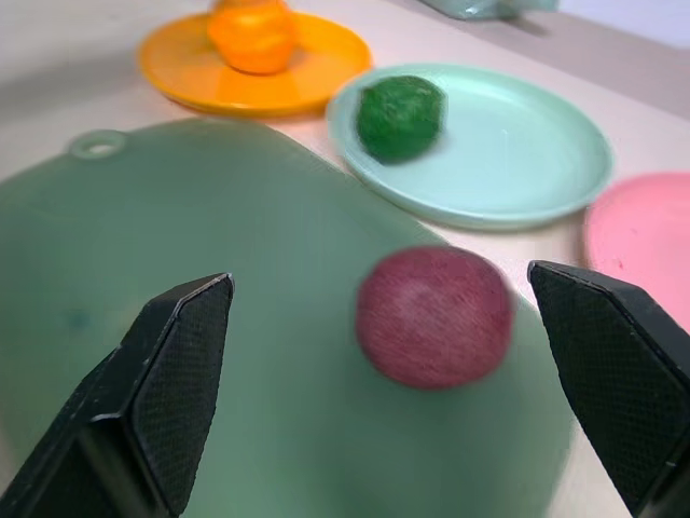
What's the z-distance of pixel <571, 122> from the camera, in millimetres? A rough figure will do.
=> Estimated at 318 mm.
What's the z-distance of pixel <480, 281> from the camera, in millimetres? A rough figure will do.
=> Estimated at 159 mm.
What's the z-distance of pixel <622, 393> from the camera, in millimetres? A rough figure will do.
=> Estimated at 69 mm.
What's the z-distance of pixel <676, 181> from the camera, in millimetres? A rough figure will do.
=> Estimated at 278 mm.
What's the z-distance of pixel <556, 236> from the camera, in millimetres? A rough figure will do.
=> Estimated at 259 mm.
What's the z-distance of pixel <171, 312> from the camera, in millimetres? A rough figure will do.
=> Estimated at 72 mm.
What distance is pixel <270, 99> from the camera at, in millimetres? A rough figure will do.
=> Maybe 347 mm.
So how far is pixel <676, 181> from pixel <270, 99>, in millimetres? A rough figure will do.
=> I'd say 299 mm.
